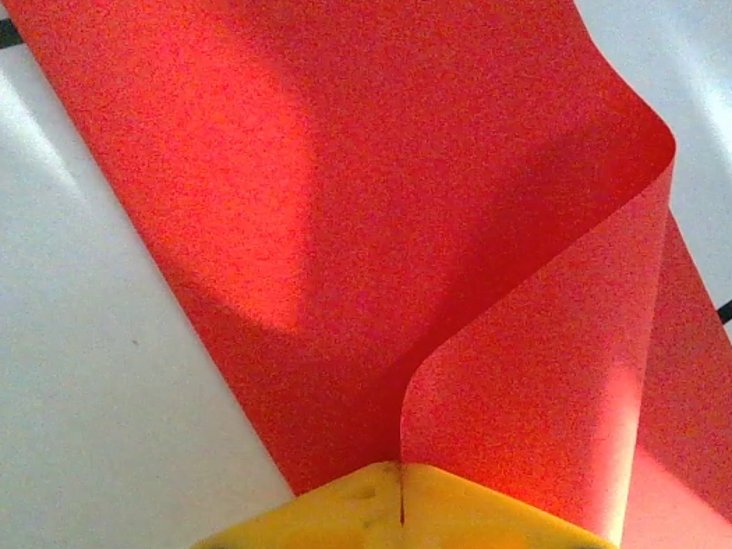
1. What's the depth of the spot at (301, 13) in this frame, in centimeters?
about 9.7 cm
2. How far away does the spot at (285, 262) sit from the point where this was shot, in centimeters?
about 9.3 cm
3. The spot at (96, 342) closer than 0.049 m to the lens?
no
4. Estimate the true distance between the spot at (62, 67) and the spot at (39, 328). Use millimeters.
about 39 mm
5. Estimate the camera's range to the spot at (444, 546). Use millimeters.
about 71 mm
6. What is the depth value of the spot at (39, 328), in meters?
about 0.082 m
